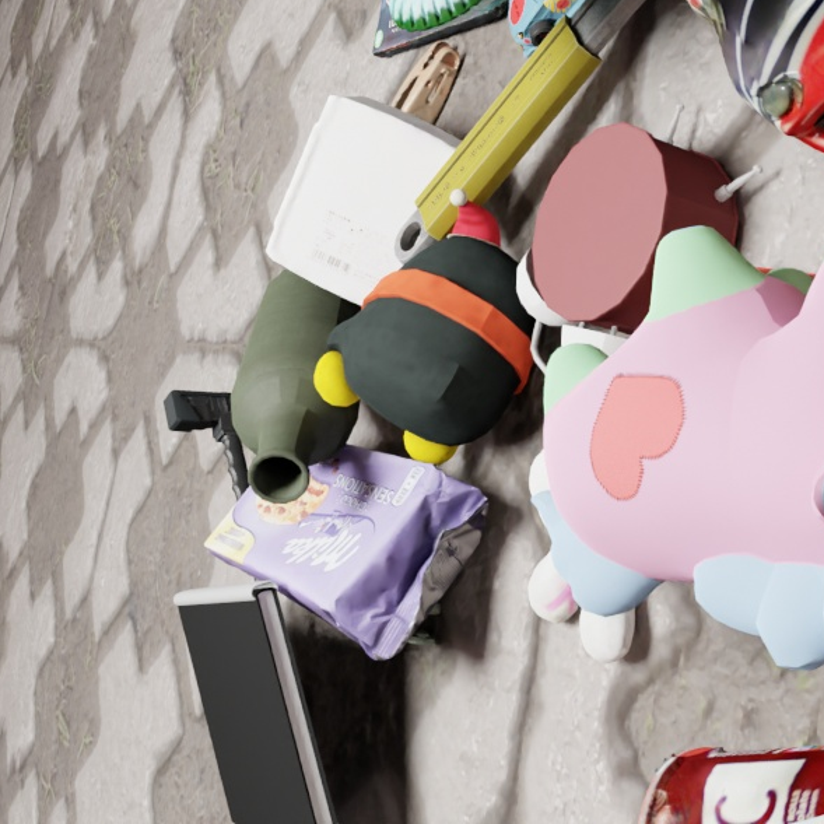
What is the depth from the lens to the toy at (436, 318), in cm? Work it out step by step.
Edges: (495, 218), (321, 400)
True span parallel to the image plane ≈ 13.0 cm
Span in the image = √((495 - 321)² + (400 - 218)²) = 252 px
Focal length ≈ 1280 px
Distance from the camera = focal length × true span / span in the image = 1280 × 13.0 / 252 = 66.0 cm
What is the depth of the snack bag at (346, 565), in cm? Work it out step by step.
Edges: (245, 491), (430, 612)
True span parallel to the image plane ≈ 12.3 cm
Span in the image = √((430 - 245)² + (612 - 491)²) = 221 px
Distance from the camera = focal length × true span / span in the image = 1280 × 12.3 / 221 = 71.2 cm
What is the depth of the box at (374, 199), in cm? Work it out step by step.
Edges: (398, 110), (324, 290)
True span parallel to the image plane ≈ 11.8 cm
Span in the image = √((398 - 324)² + (290 - 110)²) = 195 px
Distance from the camera = focal length × true span / span in the image = 1280 × 11.8 / 195 = 77.5 cm
